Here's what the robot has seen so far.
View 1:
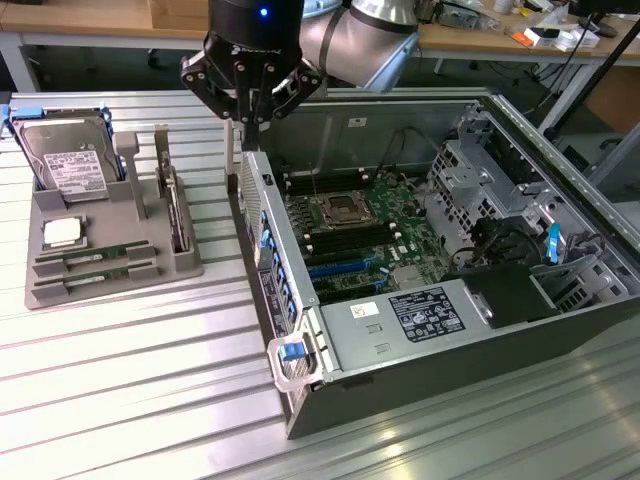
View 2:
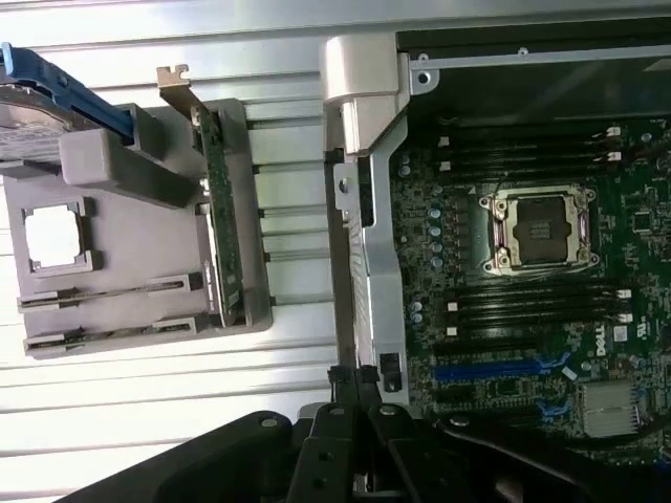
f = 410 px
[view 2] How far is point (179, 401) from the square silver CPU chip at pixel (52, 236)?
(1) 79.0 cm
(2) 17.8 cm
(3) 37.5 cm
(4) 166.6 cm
2
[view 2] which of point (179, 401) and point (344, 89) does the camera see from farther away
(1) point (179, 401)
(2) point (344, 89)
1
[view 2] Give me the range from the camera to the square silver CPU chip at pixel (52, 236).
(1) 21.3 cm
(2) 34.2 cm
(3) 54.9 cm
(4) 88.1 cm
2
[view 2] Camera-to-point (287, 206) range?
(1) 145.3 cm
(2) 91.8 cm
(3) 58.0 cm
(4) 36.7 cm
4
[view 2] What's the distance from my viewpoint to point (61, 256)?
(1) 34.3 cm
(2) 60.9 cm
1
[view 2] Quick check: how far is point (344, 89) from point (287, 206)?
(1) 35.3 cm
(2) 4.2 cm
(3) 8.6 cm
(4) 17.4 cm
4
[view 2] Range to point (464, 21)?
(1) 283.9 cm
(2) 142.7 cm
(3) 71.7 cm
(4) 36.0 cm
4
